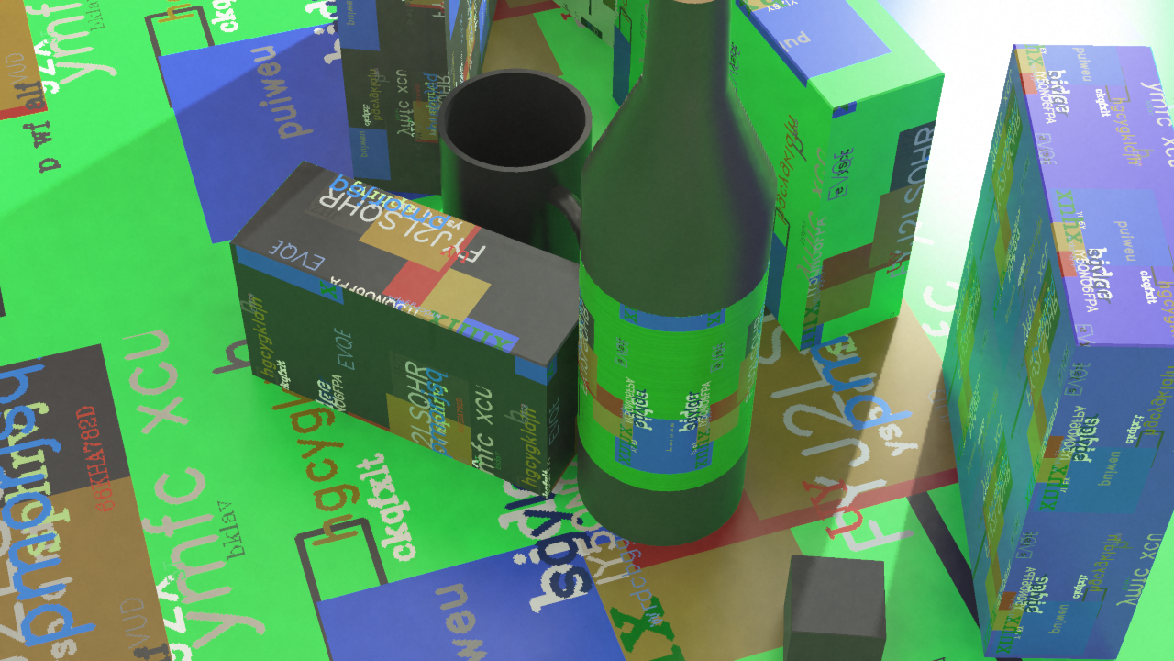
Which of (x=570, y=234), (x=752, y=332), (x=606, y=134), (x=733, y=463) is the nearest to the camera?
(x=606, y=134)

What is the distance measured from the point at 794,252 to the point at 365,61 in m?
0.229

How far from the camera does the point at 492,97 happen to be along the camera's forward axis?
93.5cm

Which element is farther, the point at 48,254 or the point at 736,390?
the point at 48,254

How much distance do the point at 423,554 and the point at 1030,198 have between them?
305mm

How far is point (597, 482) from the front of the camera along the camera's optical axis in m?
0.855

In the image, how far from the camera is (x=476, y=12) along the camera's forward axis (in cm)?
103.9

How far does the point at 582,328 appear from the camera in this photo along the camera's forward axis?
80.1cm

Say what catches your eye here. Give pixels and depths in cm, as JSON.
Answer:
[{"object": "cube", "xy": [834, 610], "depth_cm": 79.9}]

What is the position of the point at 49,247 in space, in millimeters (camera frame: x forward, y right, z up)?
(987, -272, 42)

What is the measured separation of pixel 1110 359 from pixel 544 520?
28.7 centimetres

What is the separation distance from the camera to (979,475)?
0.846 m

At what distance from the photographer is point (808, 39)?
2.826 feet

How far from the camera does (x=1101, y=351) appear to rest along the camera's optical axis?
0.685m

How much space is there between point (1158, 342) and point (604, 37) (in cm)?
48.6

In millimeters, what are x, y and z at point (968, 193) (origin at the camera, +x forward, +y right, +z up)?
(1022, 199, 72)

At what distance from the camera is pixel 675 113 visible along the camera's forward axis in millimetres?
708

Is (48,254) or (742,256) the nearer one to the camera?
(742,256)
